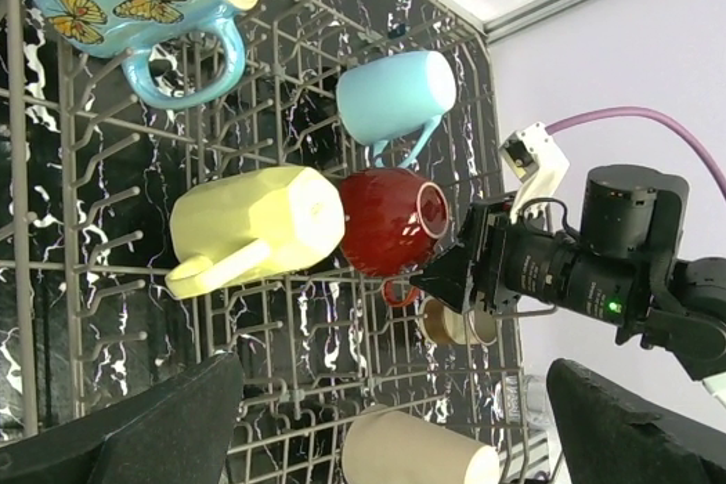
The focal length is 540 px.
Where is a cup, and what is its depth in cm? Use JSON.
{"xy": [241, 228], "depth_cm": 36.6}
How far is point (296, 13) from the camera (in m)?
0.593
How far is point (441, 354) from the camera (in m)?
0.734
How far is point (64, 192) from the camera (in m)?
0.385
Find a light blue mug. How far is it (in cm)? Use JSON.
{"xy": [397, 96], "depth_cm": 53.2}
